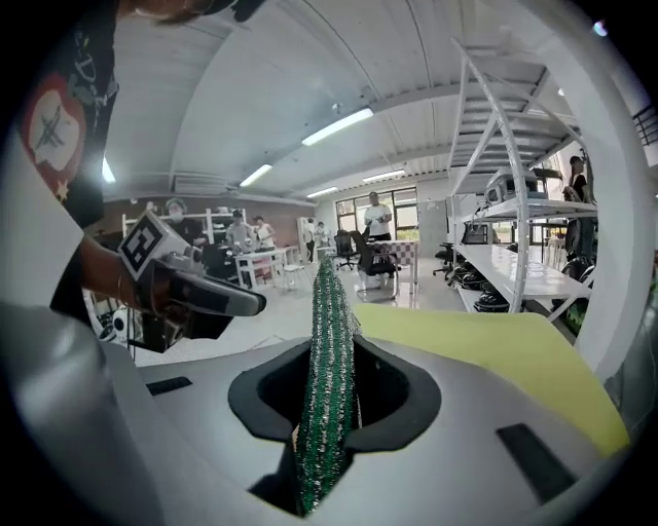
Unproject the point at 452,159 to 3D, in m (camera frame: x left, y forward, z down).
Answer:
(-1.614, 1.604, -1.405)

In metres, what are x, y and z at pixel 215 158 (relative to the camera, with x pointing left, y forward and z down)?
(2.522, 2.420, -2.164)

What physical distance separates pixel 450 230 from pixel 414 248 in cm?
342.9

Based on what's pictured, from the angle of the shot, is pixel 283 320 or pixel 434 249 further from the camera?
pixel 434 249

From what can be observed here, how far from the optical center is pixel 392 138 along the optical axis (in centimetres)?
273.2

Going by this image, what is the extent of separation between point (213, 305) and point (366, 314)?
1.421 feet

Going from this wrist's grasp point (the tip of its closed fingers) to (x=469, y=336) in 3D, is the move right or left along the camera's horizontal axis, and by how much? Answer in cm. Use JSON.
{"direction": "right", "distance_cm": 33.3}

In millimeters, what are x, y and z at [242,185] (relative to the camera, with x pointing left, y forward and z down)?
(2399, 3407, -1960)

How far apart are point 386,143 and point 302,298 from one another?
376.1 cm

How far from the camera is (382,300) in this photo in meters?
2.143

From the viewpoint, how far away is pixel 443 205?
13.879 ft

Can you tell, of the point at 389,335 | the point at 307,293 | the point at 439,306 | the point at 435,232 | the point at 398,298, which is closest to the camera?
the point at 389,335

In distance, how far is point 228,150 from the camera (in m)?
2.332

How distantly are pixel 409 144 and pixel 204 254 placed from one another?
18.190 feet

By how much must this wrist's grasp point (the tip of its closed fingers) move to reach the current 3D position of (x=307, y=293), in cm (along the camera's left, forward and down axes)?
(49.8, 267.8, 52.9)

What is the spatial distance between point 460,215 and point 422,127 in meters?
3.162

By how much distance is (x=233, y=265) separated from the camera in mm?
3583

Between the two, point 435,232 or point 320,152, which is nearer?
point 320,152

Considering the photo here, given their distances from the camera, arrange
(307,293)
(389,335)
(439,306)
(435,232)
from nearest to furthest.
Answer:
(389,335), (439,306), (307,293), (435,232)

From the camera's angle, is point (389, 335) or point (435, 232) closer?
point (389, 335)

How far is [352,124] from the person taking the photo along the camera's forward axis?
2312mm

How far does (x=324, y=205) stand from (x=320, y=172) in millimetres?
1145

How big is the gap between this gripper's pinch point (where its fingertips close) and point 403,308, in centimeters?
45.9

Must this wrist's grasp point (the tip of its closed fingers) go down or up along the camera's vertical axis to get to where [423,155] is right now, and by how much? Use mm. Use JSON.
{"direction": "up", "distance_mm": 2693}

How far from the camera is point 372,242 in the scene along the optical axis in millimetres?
2370

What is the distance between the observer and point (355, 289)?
2844 mm

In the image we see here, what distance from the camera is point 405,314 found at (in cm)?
44.8
